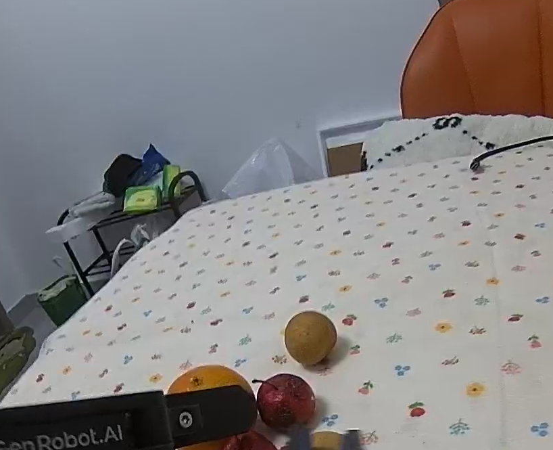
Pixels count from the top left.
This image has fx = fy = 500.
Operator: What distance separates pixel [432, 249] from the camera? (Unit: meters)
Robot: About 0.313 meters from the camera.
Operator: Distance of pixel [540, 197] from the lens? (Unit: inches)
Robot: Somewhere near 13.2 inches.
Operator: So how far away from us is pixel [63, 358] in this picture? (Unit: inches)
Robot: The depth is 13.4 inches.
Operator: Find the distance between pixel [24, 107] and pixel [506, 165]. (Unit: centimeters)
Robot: They're about 218.3 centimeters apart.
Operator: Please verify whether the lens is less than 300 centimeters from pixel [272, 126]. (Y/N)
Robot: Y
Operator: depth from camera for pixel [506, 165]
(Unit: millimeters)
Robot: Around 409 millimeters.
